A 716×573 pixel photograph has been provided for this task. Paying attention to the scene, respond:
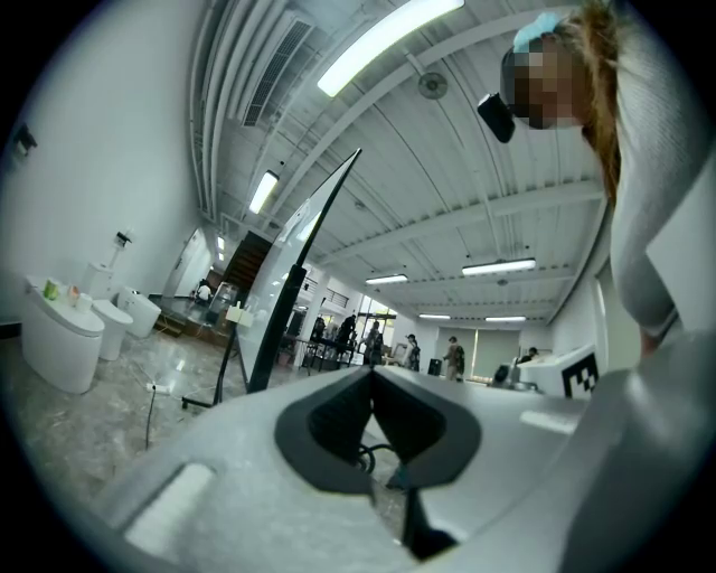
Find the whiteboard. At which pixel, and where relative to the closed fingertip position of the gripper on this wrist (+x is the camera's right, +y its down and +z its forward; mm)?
(299,269), offset (-156, -86, 257)

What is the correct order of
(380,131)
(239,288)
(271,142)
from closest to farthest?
(380,131)
(271,142)
(239,288)

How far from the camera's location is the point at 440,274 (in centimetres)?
358.9

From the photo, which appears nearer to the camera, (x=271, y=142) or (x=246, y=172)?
(x=271, y=142)

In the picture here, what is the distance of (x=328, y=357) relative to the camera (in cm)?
424.0

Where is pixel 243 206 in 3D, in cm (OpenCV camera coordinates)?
(-247.5, -157.7, 282.9)

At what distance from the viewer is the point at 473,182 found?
1496 mm

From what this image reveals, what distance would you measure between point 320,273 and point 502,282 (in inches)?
163.91

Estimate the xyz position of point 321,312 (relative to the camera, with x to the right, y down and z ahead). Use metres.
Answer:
(-1.176, 0.801, 4.492)

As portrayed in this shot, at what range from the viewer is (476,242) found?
2312mm

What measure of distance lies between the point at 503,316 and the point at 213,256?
8.497 m

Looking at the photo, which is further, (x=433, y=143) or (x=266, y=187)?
(x=266, y=187)

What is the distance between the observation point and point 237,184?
2295 millimetres

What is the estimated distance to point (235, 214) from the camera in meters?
3.127

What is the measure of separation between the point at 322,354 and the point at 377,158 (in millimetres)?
4150

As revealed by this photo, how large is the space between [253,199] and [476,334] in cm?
663.3

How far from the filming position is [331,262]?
13.447 feet

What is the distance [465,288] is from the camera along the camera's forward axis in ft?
12.335
